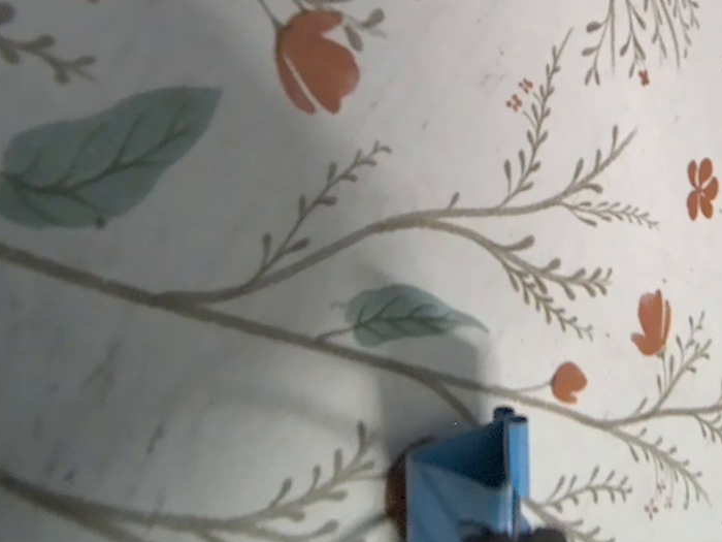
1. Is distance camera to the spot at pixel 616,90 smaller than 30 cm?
Yes
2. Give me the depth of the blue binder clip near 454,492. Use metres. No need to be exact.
Somewhere near 0.12 m.
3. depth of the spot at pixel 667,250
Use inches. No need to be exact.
It's roughly 7 in from the lens.
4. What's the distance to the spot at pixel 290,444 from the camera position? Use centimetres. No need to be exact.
Depth: 12 cm.
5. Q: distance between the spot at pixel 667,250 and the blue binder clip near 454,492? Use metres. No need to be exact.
My estimate is 0.09 m.
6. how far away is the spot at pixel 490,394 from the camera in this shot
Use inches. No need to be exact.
About 6 in.
